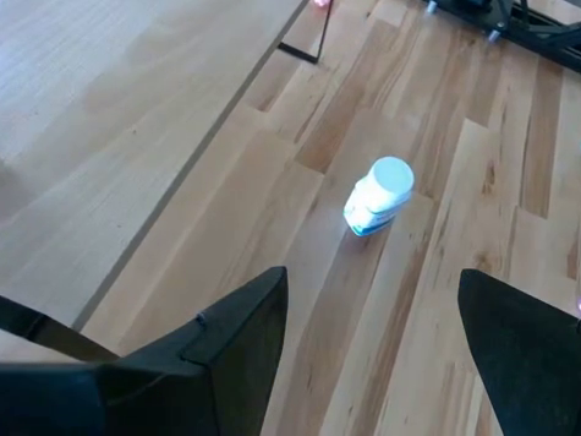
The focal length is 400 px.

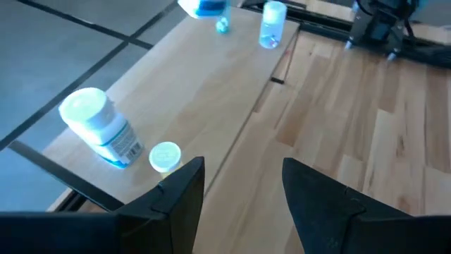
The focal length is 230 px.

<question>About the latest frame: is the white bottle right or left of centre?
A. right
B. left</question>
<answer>B</answer>
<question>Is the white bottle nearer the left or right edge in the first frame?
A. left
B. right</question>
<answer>B</answer>
